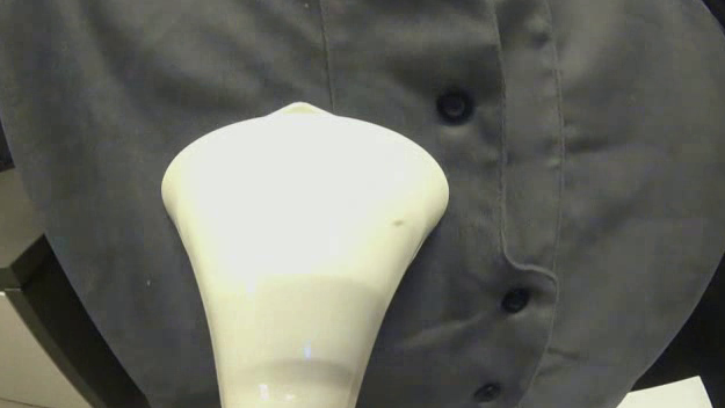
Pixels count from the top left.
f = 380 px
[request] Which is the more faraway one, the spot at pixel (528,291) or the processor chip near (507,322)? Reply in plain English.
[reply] There isn't a processor chip in this view.
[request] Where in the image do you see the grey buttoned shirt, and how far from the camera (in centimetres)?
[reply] (181,79), 12.8cm
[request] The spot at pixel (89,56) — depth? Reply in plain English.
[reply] The scene depth at the spot at pixel (89,56) is 11.9cm.
